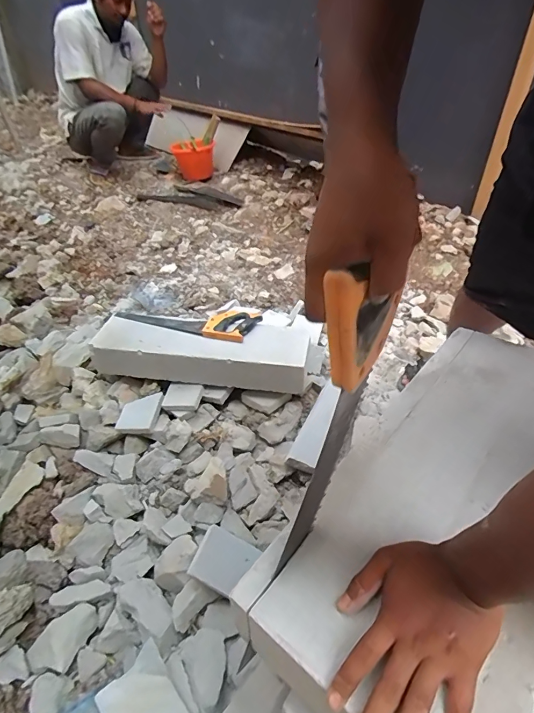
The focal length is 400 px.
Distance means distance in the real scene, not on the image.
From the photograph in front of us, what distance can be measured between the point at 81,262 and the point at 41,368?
694 millimetres

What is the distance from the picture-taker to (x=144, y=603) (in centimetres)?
77.8

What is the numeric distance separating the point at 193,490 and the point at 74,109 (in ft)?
7.410

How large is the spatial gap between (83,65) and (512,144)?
94.76 inches

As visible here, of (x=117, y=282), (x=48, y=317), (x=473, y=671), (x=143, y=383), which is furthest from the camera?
(x=117, y=282)

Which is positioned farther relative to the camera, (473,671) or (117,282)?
(117,282)

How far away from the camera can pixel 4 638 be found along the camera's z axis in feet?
2.498

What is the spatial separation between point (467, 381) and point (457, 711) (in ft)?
1.385

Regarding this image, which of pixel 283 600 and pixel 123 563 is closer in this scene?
pixel 283 600

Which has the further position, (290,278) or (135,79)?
(135,79)

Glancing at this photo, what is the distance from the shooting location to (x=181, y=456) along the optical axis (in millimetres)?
1037

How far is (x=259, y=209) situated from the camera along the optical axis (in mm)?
2024

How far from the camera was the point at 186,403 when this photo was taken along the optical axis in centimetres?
109.6

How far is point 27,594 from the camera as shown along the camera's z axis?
31.66 inches

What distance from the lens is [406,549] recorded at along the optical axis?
38.3cm

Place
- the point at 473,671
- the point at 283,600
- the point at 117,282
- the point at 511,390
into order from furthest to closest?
the point at 117,282 → the point at 511,390 → the point at 283,600 → the point at 473,671

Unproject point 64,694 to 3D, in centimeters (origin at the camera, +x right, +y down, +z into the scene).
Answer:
(-35.4, 59.0, 70.3)

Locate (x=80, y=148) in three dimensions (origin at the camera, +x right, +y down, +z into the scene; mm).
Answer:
(-1001, -1117, 2162)

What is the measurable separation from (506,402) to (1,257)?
200.4 cm

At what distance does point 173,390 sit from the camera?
1.123 meters

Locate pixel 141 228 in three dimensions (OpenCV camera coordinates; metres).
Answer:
(-0.614, -0.624, 1.958)

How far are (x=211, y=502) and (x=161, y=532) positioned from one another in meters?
0.124

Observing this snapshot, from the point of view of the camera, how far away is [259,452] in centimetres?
105.3
